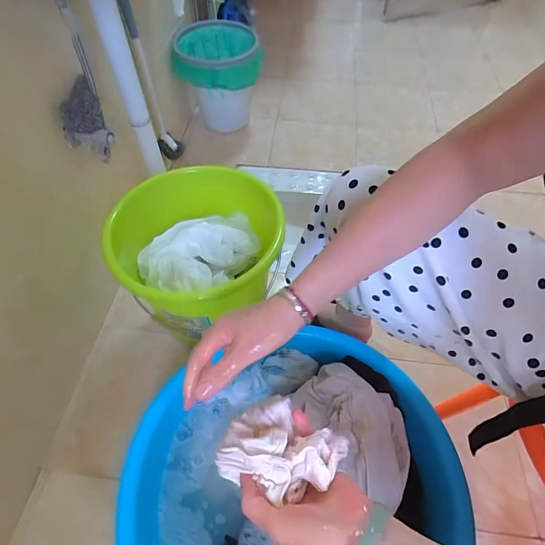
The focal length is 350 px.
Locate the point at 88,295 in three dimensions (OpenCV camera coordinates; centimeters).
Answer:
(-41.6, 5.3, 78.4)

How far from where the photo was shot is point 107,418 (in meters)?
0.724

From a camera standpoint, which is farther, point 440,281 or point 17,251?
point 17,251

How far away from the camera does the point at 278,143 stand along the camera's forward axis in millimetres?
1289

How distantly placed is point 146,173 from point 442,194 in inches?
32.48

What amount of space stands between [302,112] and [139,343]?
0.964m

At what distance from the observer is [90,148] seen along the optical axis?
0.669m

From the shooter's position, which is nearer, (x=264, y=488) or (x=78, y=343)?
(x=264, y=488)

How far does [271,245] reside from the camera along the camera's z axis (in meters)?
0.839

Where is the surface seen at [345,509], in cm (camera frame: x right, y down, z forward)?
(6.0, 19.6, 28.7)

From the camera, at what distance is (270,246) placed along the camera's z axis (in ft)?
2.766

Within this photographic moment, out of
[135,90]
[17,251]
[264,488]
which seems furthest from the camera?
[135,90]

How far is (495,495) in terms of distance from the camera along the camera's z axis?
0.642 metres

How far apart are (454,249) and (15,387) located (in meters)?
0.864

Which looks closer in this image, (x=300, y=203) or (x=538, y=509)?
(x=538, y=509)

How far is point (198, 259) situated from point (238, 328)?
0.364 m

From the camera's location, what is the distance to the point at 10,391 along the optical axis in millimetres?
726

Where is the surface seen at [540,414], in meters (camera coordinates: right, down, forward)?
(0.301, 0.160, 0.390)

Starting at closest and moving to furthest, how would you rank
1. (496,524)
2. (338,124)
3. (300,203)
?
(496,524) → (300,203) → (338,124)

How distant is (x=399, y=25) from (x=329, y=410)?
1804 millimetres

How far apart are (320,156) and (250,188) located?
0.620 m

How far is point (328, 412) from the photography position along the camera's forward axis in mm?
530

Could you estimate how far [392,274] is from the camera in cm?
43.3
